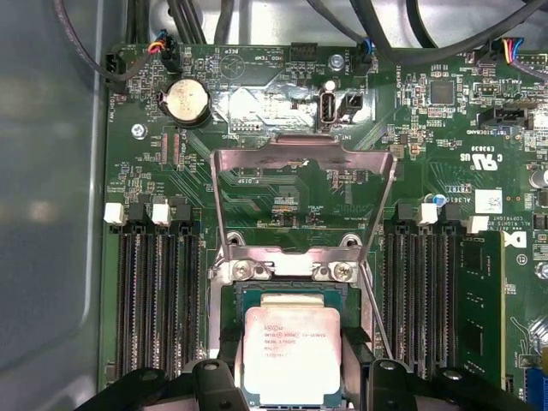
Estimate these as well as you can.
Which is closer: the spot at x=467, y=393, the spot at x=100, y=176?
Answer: spot at x=467, y=393
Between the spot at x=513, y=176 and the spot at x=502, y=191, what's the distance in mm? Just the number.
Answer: 9
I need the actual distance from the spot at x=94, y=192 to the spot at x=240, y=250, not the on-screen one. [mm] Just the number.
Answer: 74
